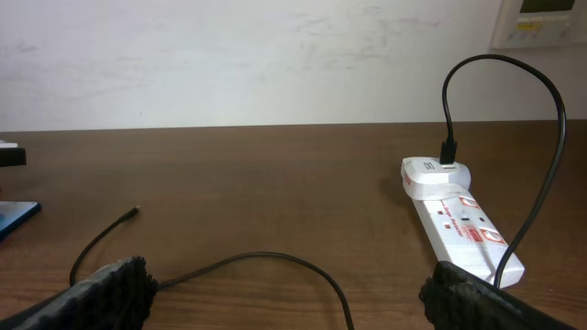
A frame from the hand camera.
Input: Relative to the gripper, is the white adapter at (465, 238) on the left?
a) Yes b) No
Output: b)
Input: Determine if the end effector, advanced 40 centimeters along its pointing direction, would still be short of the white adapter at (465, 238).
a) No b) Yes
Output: a)
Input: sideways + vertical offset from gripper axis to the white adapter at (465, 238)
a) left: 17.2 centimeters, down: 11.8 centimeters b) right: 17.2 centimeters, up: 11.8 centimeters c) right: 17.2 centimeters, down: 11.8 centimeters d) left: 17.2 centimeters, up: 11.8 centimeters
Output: c)
